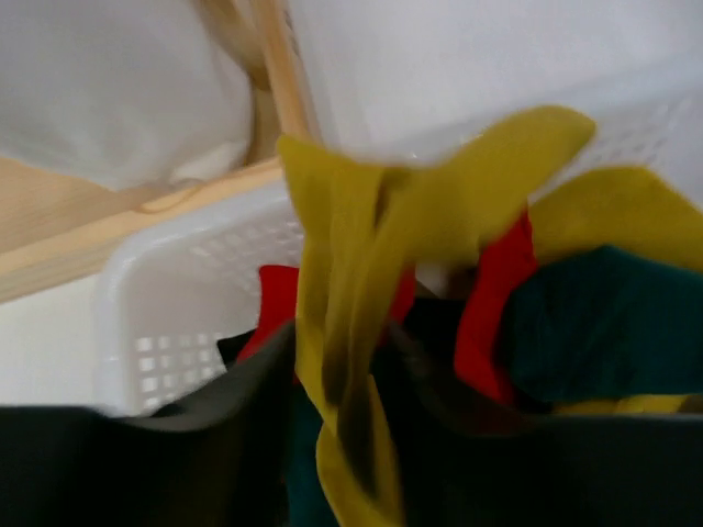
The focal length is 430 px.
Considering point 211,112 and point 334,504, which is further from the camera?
point 211,112

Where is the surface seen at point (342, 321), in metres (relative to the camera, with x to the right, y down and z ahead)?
(-0.003, 0.015, 0.120)

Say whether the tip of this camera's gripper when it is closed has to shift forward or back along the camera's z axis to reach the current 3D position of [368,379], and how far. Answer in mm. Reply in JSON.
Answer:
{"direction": "back", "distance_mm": 25}

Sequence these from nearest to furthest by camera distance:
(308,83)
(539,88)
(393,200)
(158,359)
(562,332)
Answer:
(393,200), (562,332), (158,359), (539,88), (308,83)

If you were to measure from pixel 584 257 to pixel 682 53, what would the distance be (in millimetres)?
176

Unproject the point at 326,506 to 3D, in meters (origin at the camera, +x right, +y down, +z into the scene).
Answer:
(-0.011, 0.104, 0.185)

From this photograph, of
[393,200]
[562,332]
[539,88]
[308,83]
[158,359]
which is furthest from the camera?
[308,83]

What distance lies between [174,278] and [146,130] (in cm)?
7.7

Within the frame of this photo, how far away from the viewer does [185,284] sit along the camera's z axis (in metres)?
0.24

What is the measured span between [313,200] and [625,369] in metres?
0.14

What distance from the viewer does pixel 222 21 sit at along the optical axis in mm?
249

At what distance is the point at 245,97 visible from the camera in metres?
0.27

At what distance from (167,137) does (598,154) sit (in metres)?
0.22

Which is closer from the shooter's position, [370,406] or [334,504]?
[370,406]

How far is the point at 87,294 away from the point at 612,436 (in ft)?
1.23

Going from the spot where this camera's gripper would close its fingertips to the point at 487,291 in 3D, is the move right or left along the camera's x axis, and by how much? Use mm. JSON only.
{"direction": "right", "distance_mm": 69}

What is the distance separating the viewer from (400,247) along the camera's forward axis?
114 millimetres

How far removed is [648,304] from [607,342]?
22mm

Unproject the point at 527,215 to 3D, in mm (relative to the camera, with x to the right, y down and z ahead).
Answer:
(91, -27, 222)

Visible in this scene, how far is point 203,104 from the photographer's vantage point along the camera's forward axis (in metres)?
0.22

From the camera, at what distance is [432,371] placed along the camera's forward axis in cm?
9.7

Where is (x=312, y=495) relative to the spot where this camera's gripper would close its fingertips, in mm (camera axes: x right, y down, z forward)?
(-13, 80, 39)

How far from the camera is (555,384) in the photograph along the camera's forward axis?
18.4 centimetres

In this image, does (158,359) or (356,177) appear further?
(158,359)

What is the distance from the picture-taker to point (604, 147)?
203mm

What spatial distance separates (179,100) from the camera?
0.666 feet

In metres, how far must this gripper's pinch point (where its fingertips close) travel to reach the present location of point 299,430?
0.07
